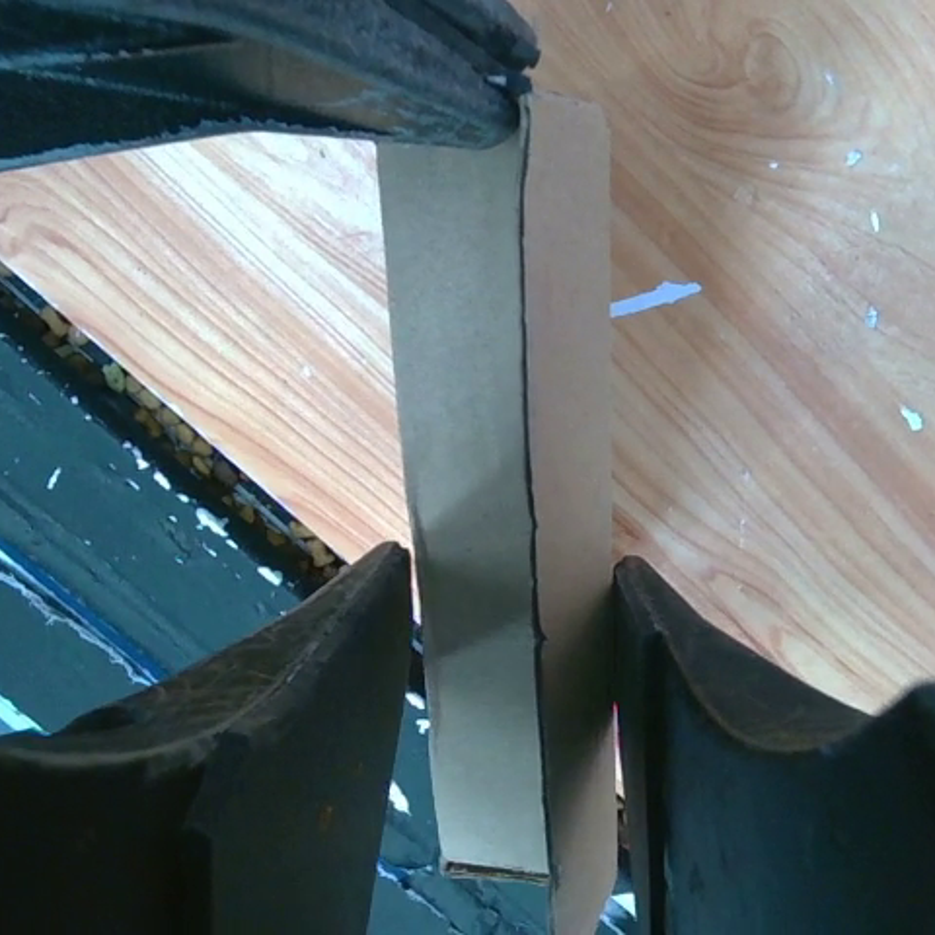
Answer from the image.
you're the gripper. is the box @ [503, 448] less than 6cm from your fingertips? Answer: yes
